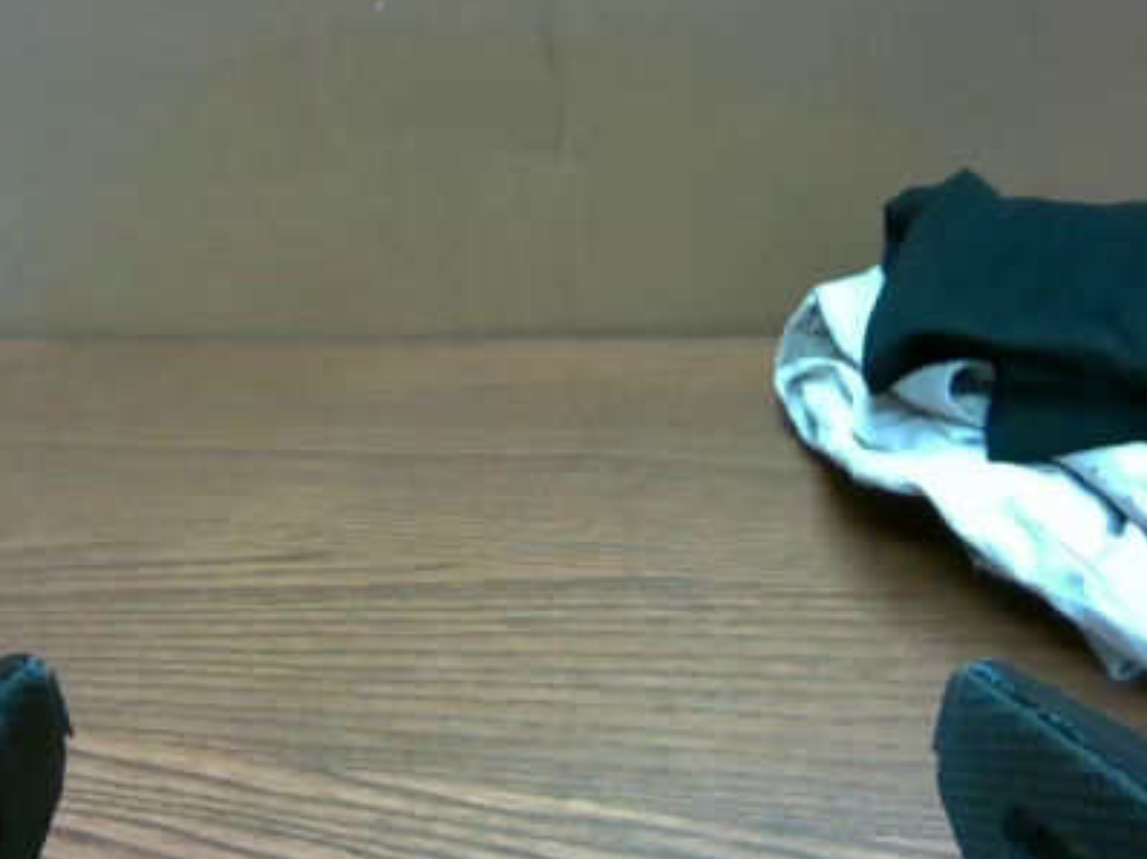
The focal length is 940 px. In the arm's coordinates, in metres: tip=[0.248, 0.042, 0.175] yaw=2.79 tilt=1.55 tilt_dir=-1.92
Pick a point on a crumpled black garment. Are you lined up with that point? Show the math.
Crumpled black garment: at (1145, 324)
Spot straight below the gripper: below the image
Error right in the image: about 0.228 m
Error up in the image: about 0.247 m
Image right, in the arm's axes = (cos(yaw), sin(yaw)) = (cos(2.79), sin(2.79)) = (-0.939, 0.344)
Image up, in the arm's axes = (-sin(yaw), cos(yaw)) = (-0.344, -0.939)
Move = error right * image right + error up * image up = 0.228 * (-0.939, 0.344) + 0.247 * (-0.344, -0.939) = (-0.299, -0.154) m
New position = tip + move = (0.248, 0.042) + (-0.299, -0.154) = (-0.051, -0.112) m
Length of the move = sqrt((-0.299)^2 + (-0.154)^2) = 0.336 m
Lined up (within 0.02 m)? 0.336 >= 0.02, so no
